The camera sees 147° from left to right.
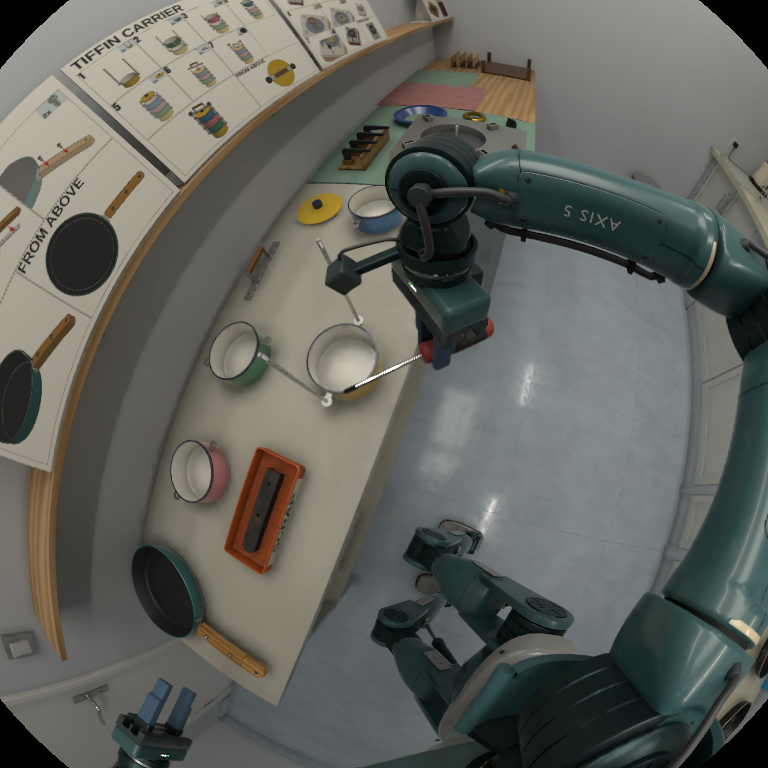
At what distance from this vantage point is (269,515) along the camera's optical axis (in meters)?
0.45

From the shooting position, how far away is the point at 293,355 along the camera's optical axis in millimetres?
536

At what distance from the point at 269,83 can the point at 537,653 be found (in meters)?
1.03

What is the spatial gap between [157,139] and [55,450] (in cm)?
43.4

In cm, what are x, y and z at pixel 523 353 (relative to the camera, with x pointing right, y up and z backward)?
(65.1, 14.2, -129.1)

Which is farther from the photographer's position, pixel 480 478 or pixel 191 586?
pixel 480 478

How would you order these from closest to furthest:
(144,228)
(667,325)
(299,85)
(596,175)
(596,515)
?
1. (596,175)
2. (144,228)
3. (299,85)
4. (596,515)
5. (667,325)

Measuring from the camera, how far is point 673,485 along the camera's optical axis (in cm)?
95.8

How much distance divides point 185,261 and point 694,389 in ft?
7.29

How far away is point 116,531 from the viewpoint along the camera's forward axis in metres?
0.41

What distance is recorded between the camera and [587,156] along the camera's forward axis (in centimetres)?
128.3

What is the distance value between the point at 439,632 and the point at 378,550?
49.9 centimetres

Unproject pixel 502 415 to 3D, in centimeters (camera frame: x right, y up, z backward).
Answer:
(51.6, -13.7, -123.1)

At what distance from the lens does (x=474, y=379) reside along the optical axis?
1.30 meters

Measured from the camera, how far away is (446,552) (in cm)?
66.4

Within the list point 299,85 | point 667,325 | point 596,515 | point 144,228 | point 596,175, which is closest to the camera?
point 596,175

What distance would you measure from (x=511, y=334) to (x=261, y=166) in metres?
1.23

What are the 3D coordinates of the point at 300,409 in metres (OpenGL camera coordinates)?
(-0.144, -0.044, -0.503)

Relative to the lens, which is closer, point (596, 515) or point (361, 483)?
point (361, 483)

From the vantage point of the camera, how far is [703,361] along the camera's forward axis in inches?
38.09

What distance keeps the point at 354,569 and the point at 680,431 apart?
180.4 cm

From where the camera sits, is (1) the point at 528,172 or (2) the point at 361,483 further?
(2) the point at 361,483

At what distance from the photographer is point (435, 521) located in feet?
3.78
